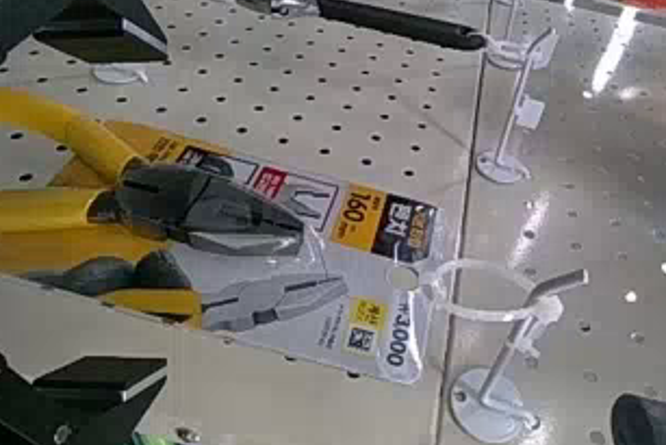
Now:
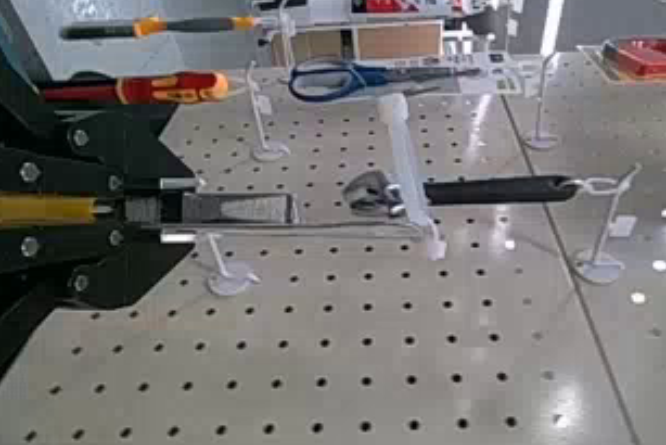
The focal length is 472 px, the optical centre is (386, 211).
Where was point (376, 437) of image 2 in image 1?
hidden
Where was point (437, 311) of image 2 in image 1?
[310, 153]
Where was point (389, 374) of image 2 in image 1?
hidden
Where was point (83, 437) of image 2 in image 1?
out of view
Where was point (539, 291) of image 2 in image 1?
[426, 169]
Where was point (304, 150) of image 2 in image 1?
hidden
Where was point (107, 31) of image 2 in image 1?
out of view
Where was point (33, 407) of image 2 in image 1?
out of view
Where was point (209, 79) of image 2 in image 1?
out of view
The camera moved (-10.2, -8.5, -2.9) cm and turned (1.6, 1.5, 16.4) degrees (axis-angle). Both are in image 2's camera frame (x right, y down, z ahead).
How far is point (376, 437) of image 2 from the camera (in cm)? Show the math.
Same point in image 1: hidden, so can't triangulate
Estimated depth ≈ 27.3 cm
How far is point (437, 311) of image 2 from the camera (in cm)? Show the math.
Same point in image 1: (310, 153)
Lens distortion: small
With the camera's turn undone = (310, 153) rotated by (-1.6, -1.5, -16.4) degrees = (286, 192)
Shift in x = 286 - 437 = -151 px
Pixels from centre = 286 - 386 = -100 px
Depth = (focal length × move right - pixels from centre × move ahead) / shift = (472 × (-10.2) - (-100) × (-2.9)) / (-151) = (-4814.4 - 290) / (-151) = -5104.4 / (-151) = 33.8 cm
